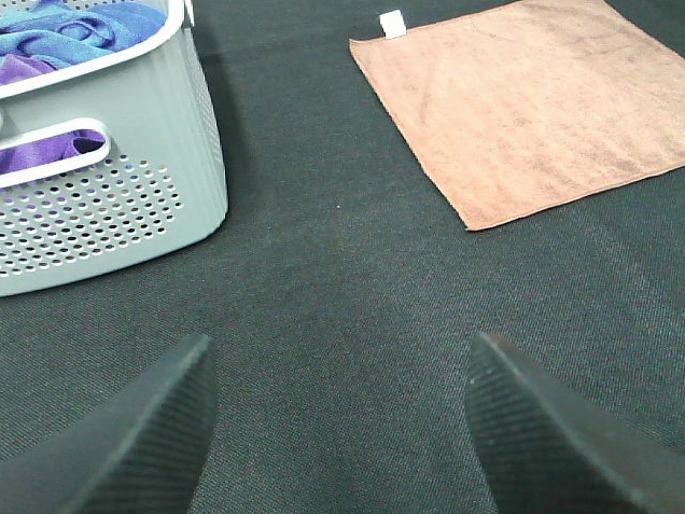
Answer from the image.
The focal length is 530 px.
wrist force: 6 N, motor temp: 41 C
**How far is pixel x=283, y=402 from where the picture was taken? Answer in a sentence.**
Its depth is about 37.7 cm.

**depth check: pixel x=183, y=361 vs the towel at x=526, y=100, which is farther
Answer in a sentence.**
That would be the towel at x=526, y=100.

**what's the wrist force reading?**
6 N

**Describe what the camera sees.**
A peach-orange cloth with a white tag lies on a dark fabric surface, with a grey perforated basket of blue and purple cloths at the upper left and two dark, blurry gripper fingers at the bottom.

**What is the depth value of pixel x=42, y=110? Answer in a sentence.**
Pixel x=42, y=110 sits about 32.4 cm away.

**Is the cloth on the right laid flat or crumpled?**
It's laid out flat on the dark surface.

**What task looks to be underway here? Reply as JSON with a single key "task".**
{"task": "handling cloths, possibly folding them or sorting them with the basket"}

